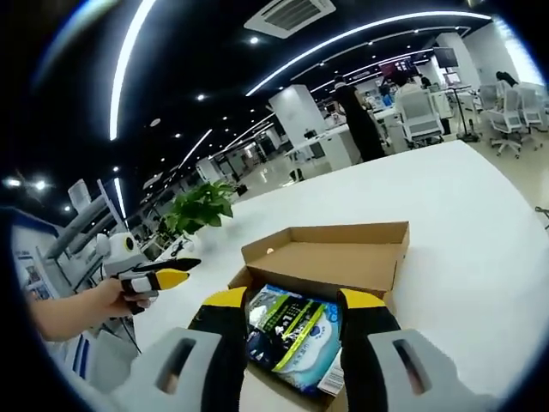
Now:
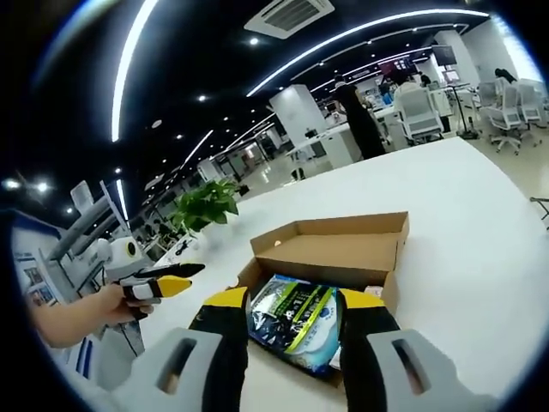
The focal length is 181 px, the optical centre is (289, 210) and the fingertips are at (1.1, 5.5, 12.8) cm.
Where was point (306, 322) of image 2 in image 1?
[296, 340]
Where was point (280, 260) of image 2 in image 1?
[271, 271]
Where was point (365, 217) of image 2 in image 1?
[364, 226]
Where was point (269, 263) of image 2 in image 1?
[261, 272]
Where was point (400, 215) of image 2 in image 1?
[400, 225]
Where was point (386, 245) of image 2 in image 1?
[385, 257]
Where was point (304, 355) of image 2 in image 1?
[292, 374]
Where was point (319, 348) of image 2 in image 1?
[308, 368]
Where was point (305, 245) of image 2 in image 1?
[299, 254]
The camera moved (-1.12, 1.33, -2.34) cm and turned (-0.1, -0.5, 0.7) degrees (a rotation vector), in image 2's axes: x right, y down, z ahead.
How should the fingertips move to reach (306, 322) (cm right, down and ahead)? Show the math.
Same point in image 1: (296, 340)
Lens distortion: too large to triangulate
Depth ≈ 20.7 cm
Right of the camera ≈ 2.4 cm
Down from the camera ≈ 15.0 cm
Offset = (right, down, depth) - fingertips = (2.4, 15.0, 20.7) - (1.1, 5.5, 12.8) = (1.3, 9.5, 7.9) cm
Between the fingers? no
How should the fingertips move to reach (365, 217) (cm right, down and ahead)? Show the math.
Same point in image 1: (364, 226)
Lens distortion: small
Without the rotation = (364, 226) rotated by (0.1, 0.5, -0.7) degrees = (366, 225)
Disparity in y = 225 - 217 = 8 px, too small to triangulate
Depth ≈ 35.0 cm
Right of the camera ≈ 15.9 cm
Down from the camera ≈ 1.5 cm
Offset = (right, down, depth) - fingertips = (15.9, 1.5, 35.0) - (1.1, 5.5, 12.8) = (14.8, -4.0, 22.2) cm
Between the fingers? no
